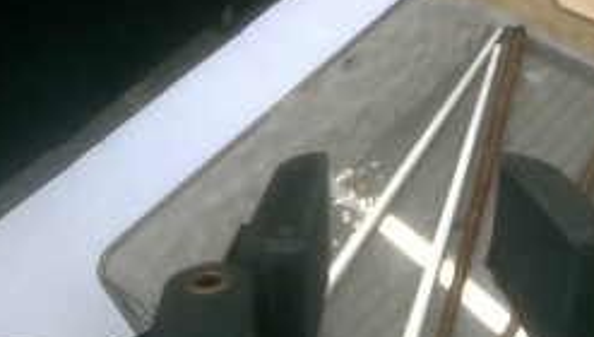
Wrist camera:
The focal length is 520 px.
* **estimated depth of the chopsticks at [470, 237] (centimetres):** 24.7
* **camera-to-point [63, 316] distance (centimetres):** 31.2
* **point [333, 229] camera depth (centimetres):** 27.9
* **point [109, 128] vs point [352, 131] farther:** point [109, 128]
